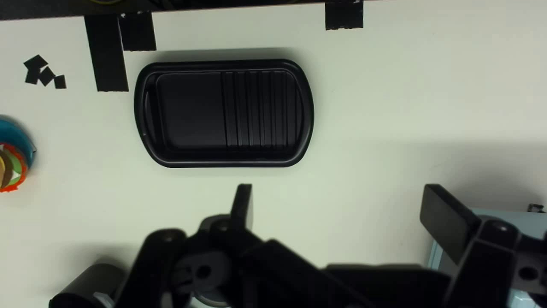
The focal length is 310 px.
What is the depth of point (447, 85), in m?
0.43
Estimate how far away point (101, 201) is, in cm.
53.6
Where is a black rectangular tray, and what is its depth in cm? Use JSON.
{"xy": [224, 110], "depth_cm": 47.0}
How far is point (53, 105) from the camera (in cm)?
49.5
